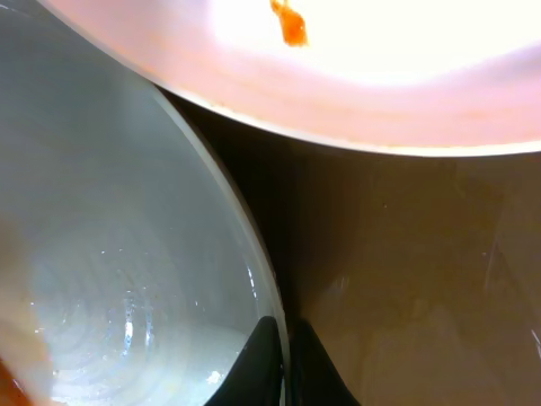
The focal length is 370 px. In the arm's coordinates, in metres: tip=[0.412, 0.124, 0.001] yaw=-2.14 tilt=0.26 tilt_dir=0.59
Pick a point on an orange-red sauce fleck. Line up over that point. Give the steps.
Orange-red sauce fleck: pixel (287, 24)
Where the gripper would land: (291, 313)
Offset right in the picture ≈ -0.002 m
Offset up in the picture ≈ 0.074 m
Picture right, in the arm's axes = (cos(yaw), sin(yaw)) = (cos(-2.14), sin(-2.14)) = (-0.539, -0.842)
Picture up, in the arm's axes = (-sin(yaw), cos(yaw)) = (0.842, -0.539)
Move = offset right × picture right + offset up × picture up = -0.002 × (-0.539, -0.842) + 0.074 × (0.842, -0.539) = (0.063, -0.038) m
Target = tip + move = (0.412, 0.124) + (0.063, -0.038) = (0.475, 0.086) m
Length of the move = √(0.063² + (-0.038)²) = 0.074 m
Lined up already (within 0.02 m)? 0.074 ≥ 0.02, so no
